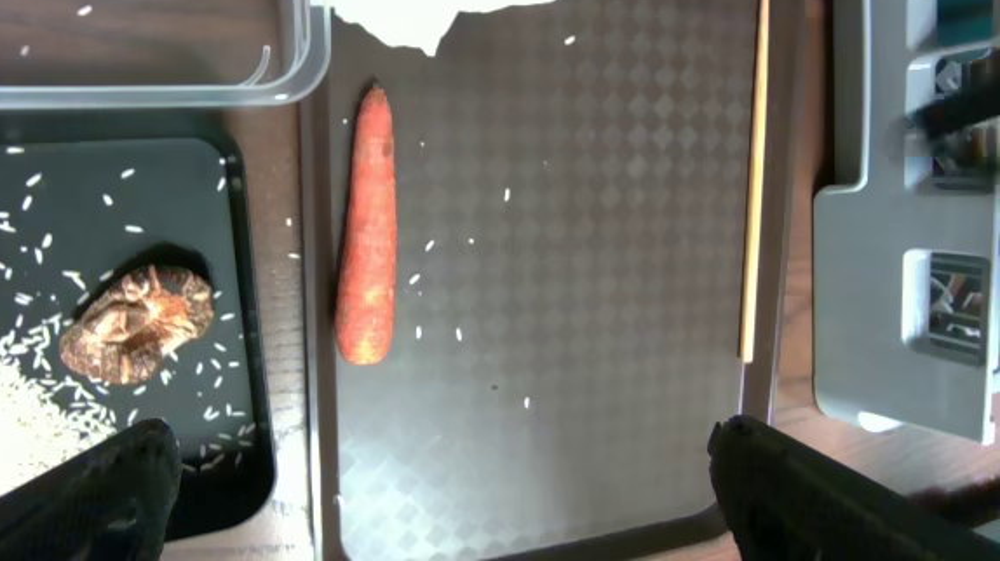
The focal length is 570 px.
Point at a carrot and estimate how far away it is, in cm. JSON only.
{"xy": [366, 284], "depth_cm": 27.5}
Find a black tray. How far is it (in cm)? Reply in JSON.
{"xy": [509, 445], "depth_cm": 33.5}
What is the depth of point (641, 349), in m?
0.355
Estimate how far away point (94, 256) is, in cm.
25.6
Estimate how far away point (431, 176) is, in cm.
30.1
